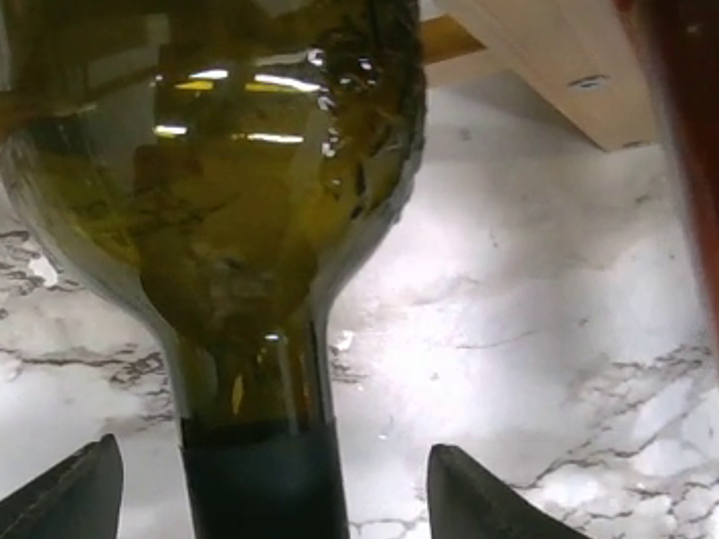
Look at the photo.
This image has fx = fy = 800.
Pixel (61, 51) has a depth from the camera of 11 centimeters.
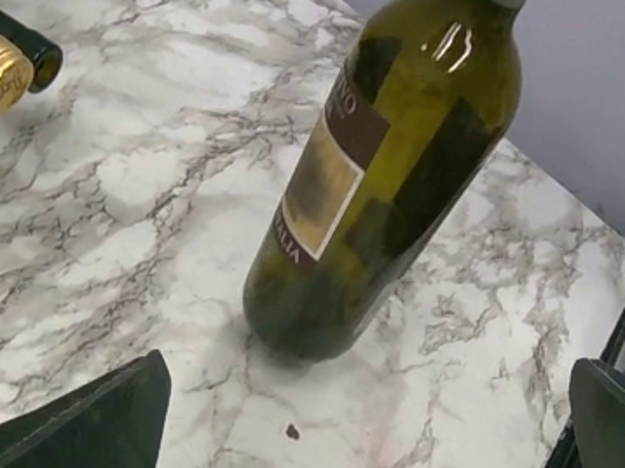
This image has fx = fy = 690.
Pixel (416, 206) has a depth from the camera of 30 centimeters.
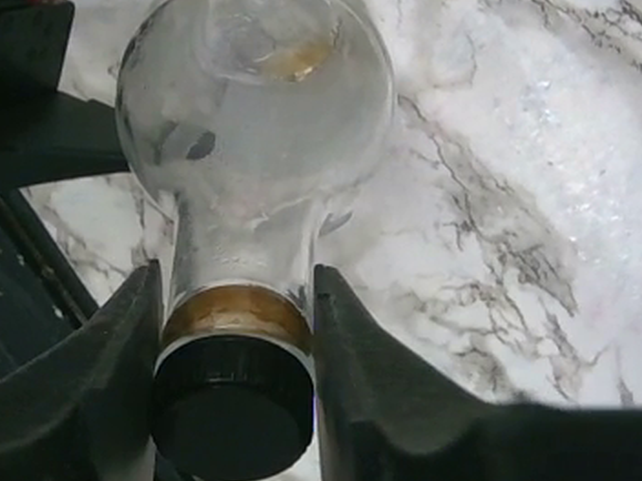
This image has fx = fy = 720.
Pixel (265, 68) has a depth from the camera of 20 centimeters.
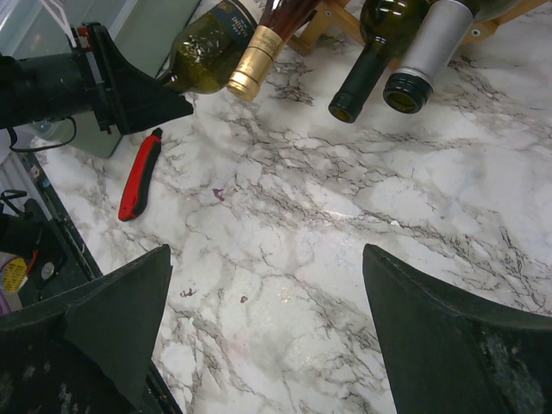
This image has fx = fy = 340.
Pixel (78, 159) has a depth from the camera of 63 centimeters.
